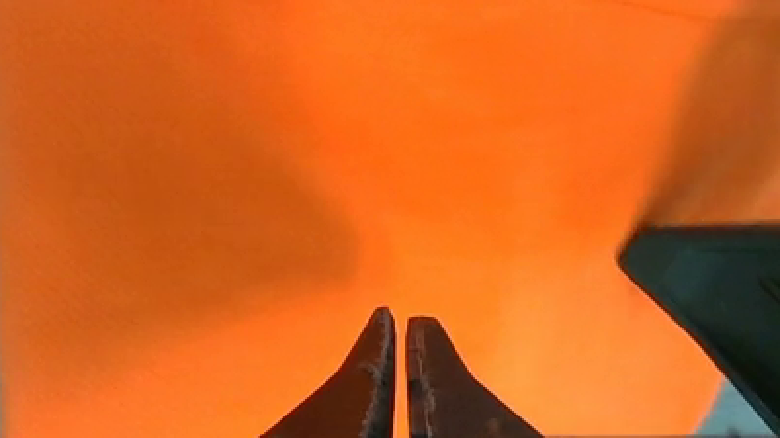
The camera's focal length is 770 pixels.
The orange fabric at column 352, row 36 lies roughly six centimetres from the fingertips.
